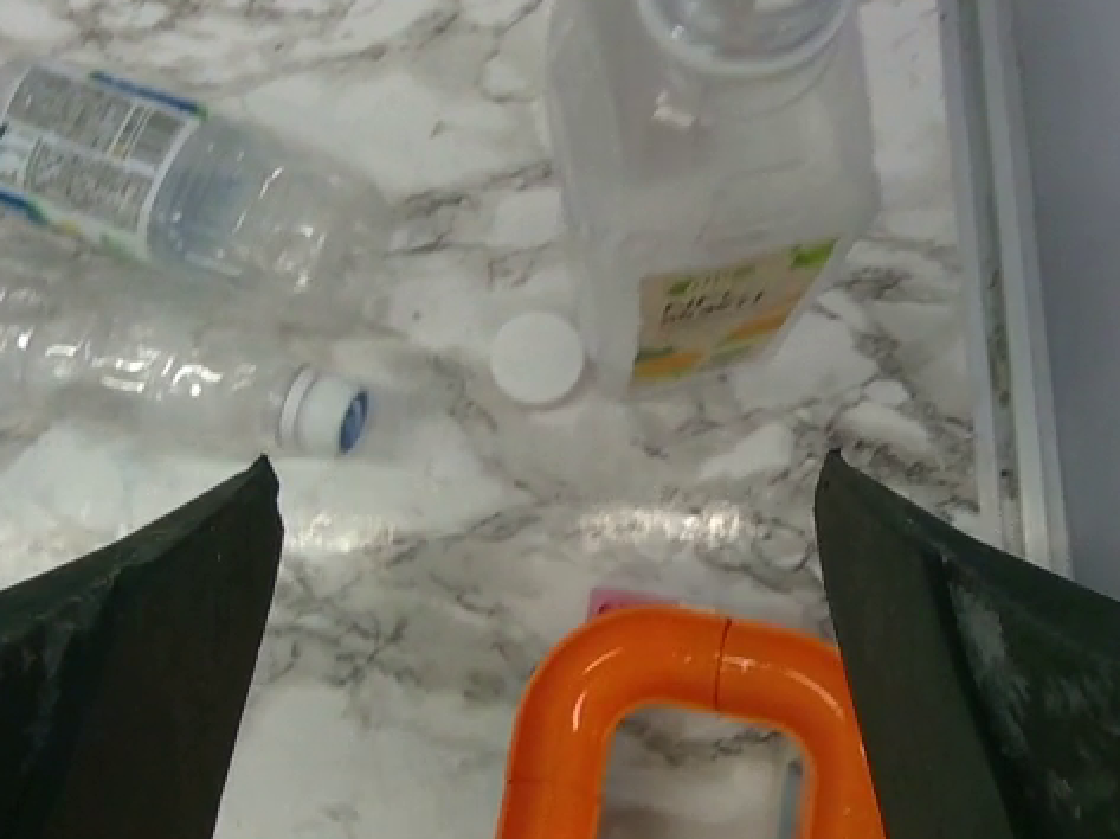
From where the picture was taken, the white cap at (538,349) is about 37 cm away.
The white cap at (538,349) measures 4 cm across.
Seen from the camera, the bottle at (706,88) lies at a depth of 18 cm.
